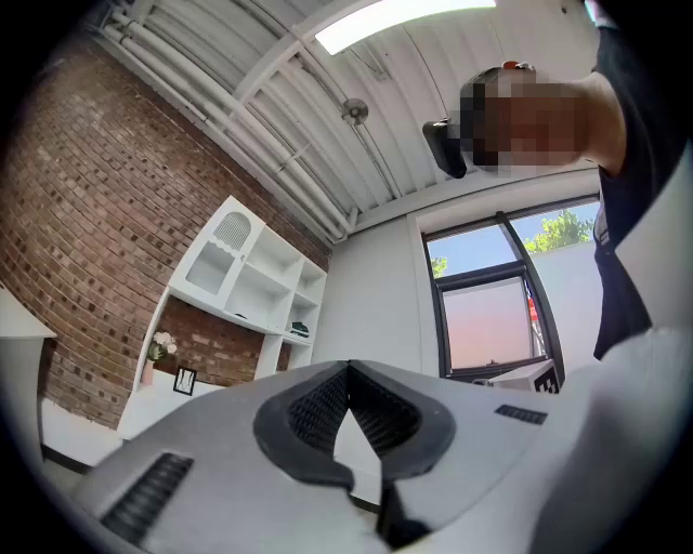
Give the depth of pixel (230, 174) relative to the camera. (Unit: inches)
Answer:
45.8 inches
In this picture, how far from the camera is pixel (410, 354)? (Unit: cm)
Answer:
107.1 centimetres
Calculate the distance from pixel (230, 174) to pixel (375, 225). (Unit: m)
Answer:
1.710 metres
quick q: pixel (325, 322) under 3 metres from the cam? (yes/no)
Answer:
Yes
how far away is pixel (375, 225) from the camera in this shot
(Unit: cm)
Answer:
205.0 centimetres
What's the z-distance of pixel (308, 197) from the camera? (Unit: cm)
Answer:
156.1 centimetres
